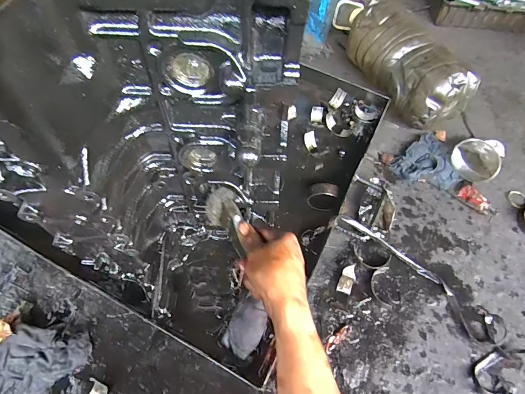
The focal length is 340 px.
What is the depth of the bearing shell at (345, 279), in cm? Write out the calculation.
Edges: (353, 264), (342, 293)
Actual size ~ 5.6 cm
Size in pixels = sqrt((353 - 342)**2 + (293 - 264)**2) = 31 px
Distance = focal length * actual size / size in pixels = 340 * 5.6 / 31 = 61.4 cm
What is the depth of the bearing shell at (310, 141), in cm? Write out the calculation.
Edges: (307, 131), (312, 153)
Actual size ~ 5.0 cm
Size in pixels = sqrt((312 - 307)**2 + (153 - 131)**2) = 23 px
Distance = focal length * actual size / size in pixels = 340 * 5.0 / 23 = 73.9 cm
